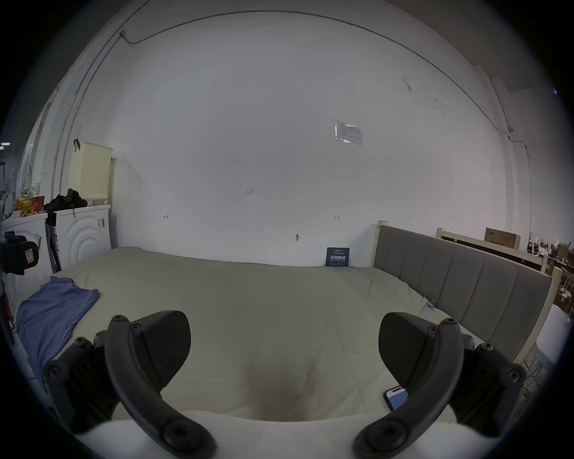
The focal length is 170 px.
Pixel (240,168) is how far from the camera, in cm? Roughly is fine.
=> 105 centimetres
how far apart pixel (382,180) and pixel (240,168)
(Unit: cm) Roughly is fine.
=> 104 centimetres
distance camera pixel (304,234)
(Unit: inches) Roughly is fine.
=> 45 inches
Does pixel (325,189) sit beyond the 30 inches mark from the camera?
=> Yes
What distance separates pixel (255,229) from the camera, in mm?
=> 1114 millimetres
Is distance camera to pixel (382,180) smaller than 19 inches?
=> No
